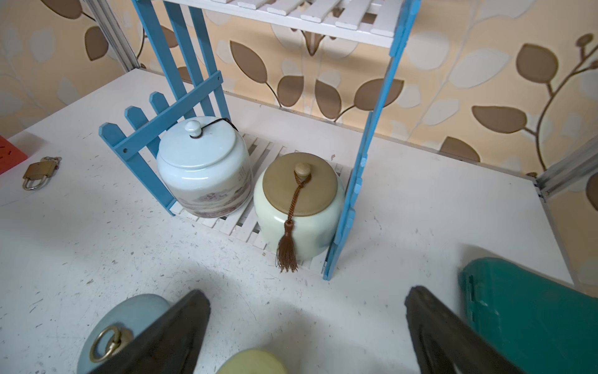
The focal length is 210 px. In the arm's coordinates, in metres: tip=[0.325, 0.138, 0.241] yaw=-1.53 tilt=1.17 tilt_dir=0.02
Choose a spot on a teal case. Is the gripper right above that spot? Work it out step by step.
Teal case: pixel (536, 320)
Where the gripper would land: (295, 349)
Gap right in the picture ≈ 0.295 m
Gap up in the picture ≈ 0.027 m
Picture right, in the arm's axes = (cos(yaw), sin(yaw)) = (cos(-1.53), sin(-1.53)) = (0.041, -0.999)
Picture up, in the arm's axes = (-sin(yaw), cos(yaw)) = (0.999, 0.041)
Move = gap right · picture right + gap up · picture up = 0.295 · (0.041, -0.999) + 0.027 · (0.999, 0.041) = (0.039, -0.294) m
Target = tip + move = (0.325, 0.138) + (0.039, -0.294) = (0.364, -0.156) m
Length of the move = √(0.039² + (-0.294)²) = 0.297 m
Lined up (within 0.02 m)? 0.297 ≥ 0.02, so no
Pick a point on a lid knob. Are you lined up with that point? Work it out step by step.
Lid knob: pixel (192, 126)
Where the gripper would land: (295, 349)
Gap right in the picture ≈ -0.149 m
Gap up in the picture ≈ 0.206 m
Picture right, in the arm's axes = (cos(yaw), sin(yaw)) = (cos(-1.53), sin(-1.53)) = (0.041, -0.999)
Picture up, in the arm's axes = (-sin(yaw), cos(yaw)) = (0.999, 0.041)
Move = gap right · picture right + gap up · picture up = -0.149 · (0.041, -0.999) + 0.206 · (0.999, 0.041) = (0.200, 0.157) m
Target = tip + move = (0.325, 0.138) + (0.200, 0.157) = (0.525, 0.295) m
Length of the move = √(0.200² + 0.157²) = 0.254 m
Lined up (within 0.02 m)? 0.254 ≥ 0.02, so no
